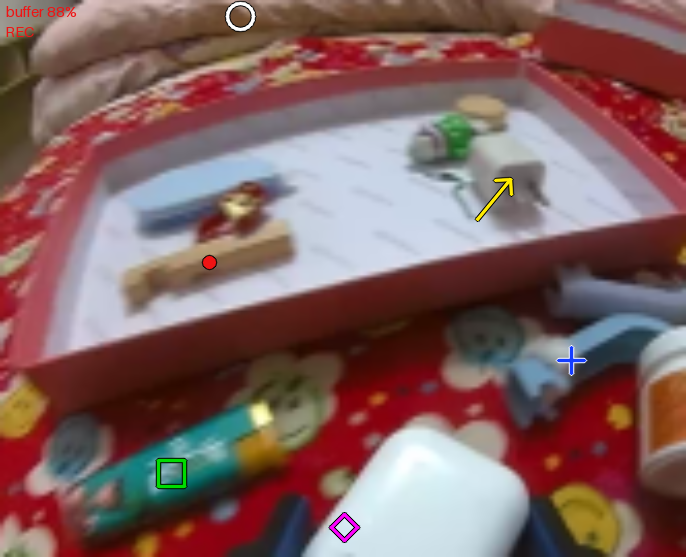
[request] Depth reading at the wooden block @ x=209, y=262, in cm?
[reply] 18 cm.
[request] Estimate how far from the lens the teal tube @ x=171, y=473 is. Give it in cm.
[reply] 12 cm.
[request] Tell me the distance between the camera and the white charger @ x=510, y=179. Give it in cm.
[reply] 19 cm.
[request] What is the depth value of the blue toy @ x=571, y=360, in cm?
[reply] 12 cm.
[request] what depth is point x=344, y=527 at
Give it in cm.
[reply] 9 cm.
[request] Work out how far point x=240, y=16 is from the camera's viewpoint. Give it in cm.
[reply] 63 cm.
